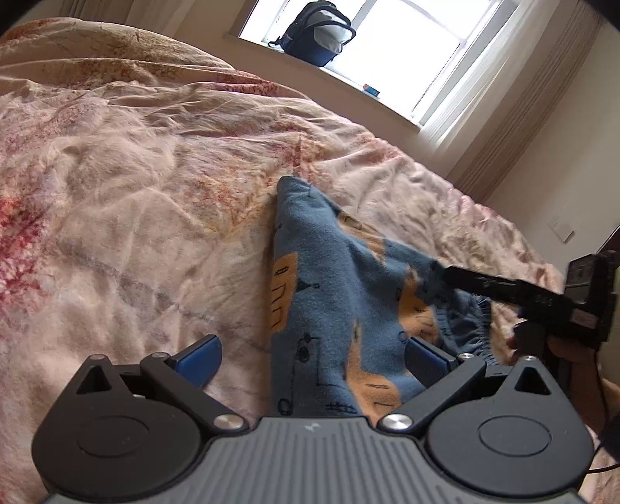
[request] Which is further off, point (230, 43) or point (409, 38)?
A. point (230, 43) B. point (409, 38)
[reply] B.
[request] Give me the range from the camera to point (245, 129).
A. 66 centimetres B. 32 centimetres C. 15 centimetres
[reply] B.
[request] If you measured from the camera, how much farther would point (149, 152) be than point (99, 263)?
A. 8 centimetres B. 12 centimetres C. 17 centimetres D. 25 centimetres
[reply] A.
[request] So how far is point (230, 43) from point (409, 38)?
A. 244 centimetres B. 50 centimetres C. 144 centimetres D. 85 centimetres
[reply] C.
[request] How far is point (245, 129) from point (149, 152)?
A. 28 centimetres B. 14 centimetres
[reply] B.
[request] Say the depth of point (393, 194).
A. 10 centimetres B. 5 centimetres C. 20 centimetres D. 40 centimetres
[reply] D.
